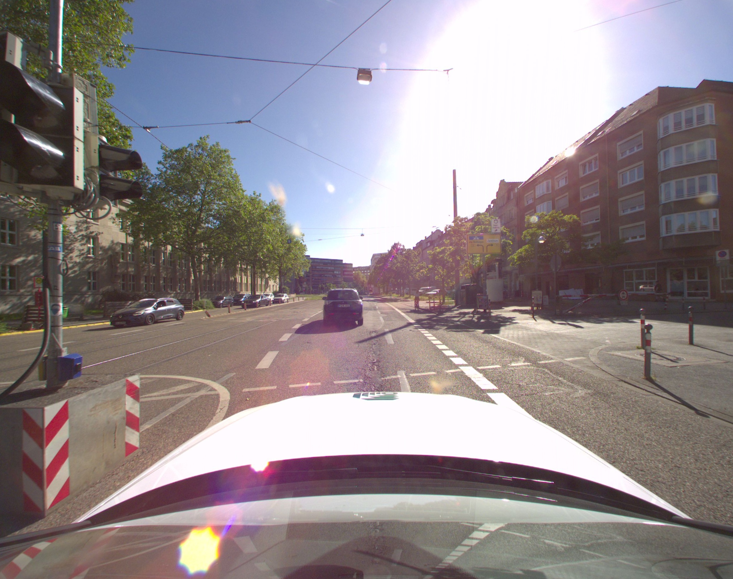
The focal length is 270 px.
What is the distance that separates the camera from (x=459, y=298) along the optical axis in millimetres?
24191

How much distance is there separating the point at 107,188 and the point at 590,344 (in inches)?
380

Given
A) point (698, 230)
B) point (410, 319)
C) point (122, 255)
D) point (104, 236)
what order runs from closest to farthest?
point (410, 319) < point (698, 230) < point (104, 236) < point (122, 255)

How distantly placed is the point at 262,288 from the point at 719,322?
259 feet

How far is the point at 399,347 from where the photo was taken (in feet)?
23.8

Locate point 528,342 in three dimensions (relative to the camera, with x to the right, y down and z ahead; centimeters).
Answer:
(437, 152, 766)

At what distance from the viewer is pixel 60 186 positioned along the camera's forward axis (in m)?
2.12

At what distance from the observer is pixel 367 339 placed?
8.67 m

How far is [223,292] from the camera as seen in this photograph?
177 feet

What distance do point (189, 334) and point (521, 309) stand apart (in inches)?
734

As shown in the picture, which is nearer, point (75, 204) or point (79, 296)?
point (75, 204)

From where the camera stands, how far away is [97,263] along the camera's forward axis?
28.1m

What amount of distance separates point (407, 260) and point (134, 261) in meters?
38.2

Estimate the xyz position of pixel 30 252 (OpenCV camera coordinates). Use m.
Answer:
(-27.80, -2.80, 22.33)

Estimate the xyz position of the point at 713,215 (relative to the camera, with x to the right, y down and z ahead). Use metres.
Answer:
(26.84, -5.65, 21.51)

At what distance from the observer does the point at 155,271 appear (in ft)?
120

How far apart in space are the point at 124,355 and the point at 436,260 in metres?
23.0

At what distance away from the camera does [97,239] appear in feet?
92.6

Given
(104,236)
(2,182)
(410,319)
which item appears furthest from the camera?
(104,236)

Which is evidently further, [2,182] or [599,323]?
[599,323]

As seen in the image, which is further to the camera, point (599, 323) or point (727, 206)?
point (727, 206)

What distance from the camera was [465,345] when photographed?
7.38 m

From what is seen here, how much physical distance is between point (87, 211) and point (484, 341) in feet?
27.5
